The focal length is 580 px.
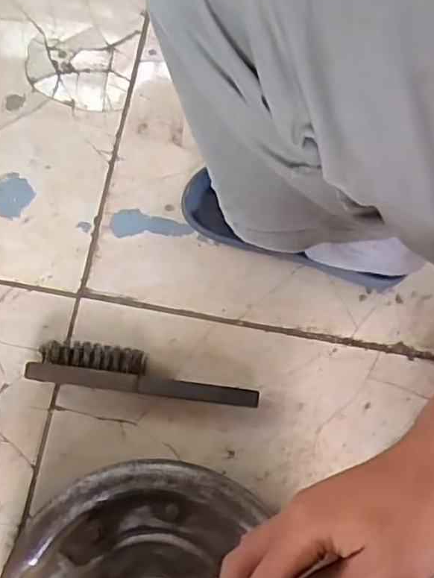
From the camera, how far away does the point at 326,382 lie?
609 mm

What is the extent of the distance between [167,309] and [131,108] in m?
0.243

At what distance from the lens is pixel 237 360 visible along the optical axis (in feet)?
2.018

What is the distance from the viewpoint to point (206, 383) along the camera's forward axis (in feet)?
1.975

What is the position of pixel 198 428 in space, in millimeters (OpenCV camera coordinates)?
(-19, 146, 595)

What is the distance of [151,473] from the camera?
1.790 ft

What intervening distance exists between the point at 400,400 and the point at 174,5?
0.463 meters

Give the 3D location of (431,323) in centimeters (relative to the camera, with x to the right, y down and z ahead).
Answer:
(23.2, 3.8, 62.8)

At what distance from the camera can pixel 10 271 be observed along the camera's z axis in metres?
0.639

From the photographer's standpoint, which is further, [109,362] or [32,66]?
[32,66]

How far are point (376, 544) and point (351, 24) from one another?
21.6 cm

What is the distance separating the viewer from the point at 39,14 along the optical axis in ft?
2.330

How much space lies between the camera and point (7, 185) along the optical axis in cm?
66.1

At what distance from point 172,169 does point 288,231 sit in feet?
0.793

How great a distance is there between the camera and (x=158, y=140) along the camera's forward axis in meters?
0.679

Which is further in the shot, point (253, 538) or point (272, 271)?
point (272, 271)

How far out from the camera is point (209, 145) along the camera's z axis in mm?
388

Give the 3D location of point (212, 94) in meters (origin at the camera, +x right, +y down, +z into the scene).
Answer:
(-0.003, -0.098, 0.298)

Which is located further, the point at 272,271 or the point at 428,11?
the point at 272,271

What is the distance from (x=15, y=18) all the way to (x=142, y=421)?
1.650 feet

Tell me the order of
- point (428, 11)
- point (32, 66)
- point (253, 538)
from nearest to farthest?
1. point (428, 11)
2. point (253, 538)
3. point (32, 66)

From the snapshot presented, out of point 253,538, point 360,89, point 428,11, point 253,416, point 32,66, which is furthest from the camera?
point 32,66

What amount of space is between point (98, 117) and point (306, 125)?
0.444m
